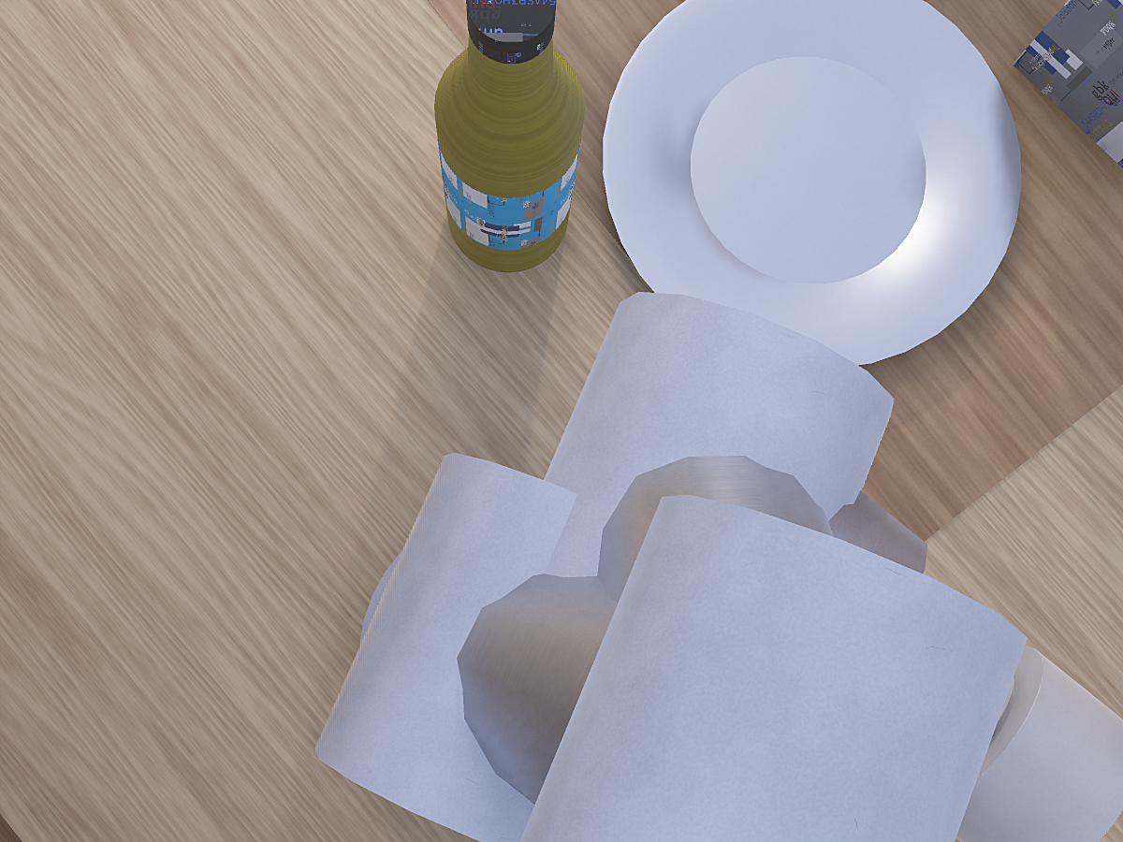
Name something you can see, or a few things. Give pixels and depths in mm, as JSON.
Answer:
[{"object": "bottle", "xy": [509, 136], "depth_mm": 524}]

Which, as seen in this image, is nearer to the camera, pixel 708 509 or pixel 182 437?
pixel 708 509

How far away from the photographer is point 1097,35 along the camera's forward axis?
64.3 centimetres

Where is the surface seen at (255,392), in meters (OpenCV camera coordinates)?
(-0.148, -0.014, 0.668)

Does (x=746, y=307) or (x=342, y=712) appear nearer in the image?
(x=342, y=712)

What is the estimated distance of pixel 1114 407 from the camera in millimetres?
685

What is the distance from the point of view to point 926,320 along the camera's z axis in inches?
26.53

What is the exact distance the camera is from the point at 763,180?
0.692m

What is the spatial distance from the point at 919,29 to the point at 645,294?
12.33 inches

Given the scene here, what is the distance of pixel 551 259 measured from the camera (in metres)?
0.685

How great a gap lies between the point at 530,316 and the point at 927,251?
0.653 ft

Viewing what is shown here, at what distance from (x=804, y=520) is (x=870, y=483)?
10.49 inches

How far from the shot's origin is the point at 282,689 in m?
0.647

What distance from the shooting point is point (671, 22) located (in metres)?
0.692

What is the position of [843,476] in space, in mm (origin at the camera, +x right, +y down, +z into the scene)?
(93, 18, 457)

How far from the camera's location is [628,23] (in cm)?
70.6

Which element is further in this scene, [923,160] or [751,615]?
[923,160]

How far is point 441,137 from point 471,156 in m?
0.017
